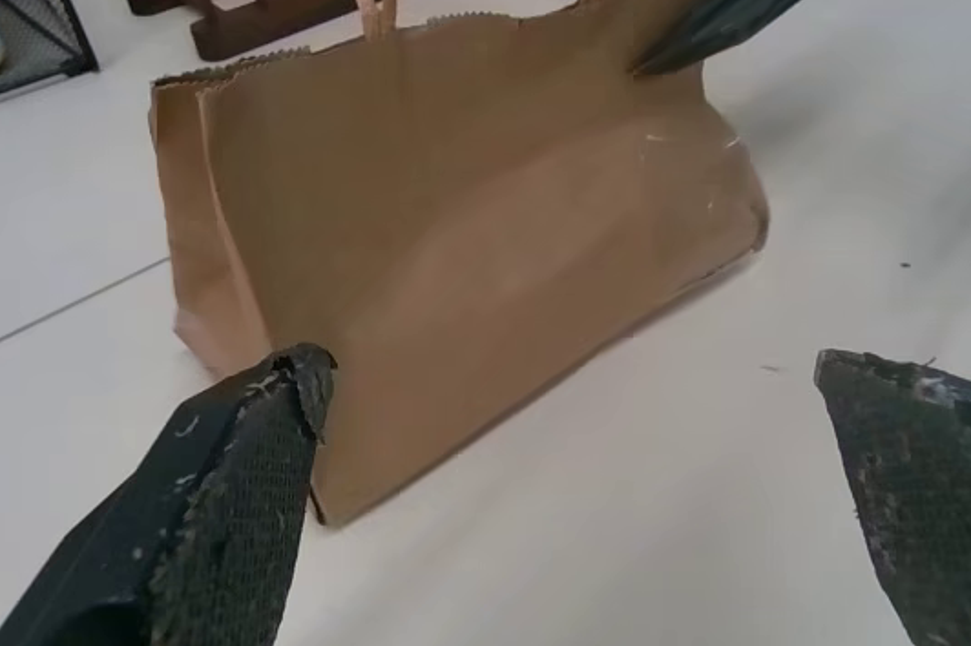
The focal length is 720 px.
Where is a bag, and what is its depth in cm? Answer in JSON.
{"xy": [453, 199], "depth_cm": 22.2}
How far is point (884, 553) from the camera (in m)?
0.09
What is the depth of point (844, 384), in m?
0.10
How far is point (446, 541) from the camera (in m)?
0.23
